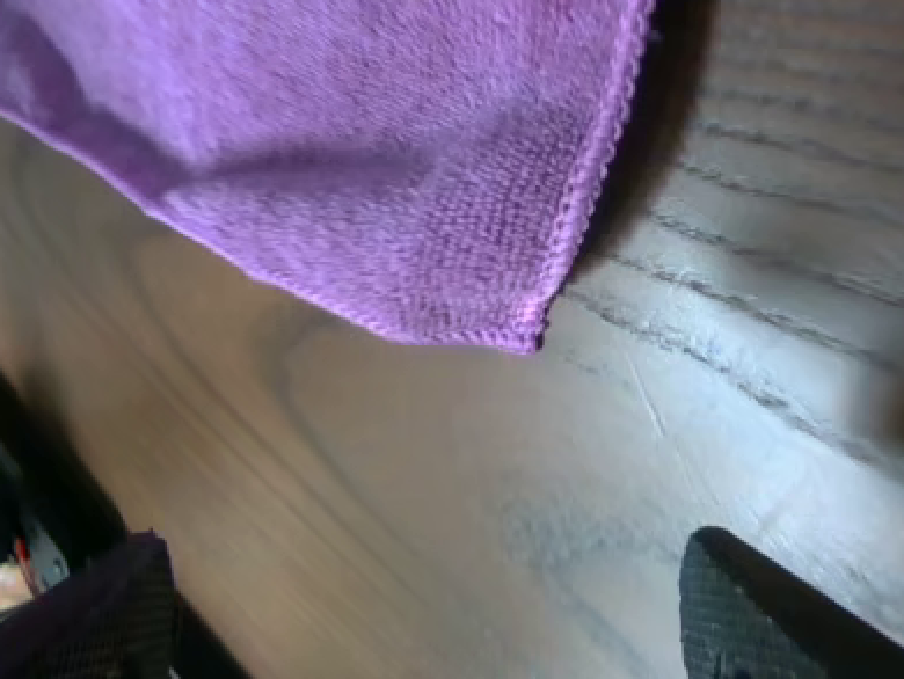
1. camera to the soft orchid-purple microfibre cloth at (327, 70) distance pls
Approximately 15.2 cm.
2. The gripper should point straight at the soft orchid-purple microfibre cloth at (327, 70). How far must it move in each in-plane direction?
Left 1.9 cm, up 5.3 cm.
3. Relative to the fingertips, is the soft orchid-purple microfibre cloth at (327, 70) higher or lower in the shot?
Higher.
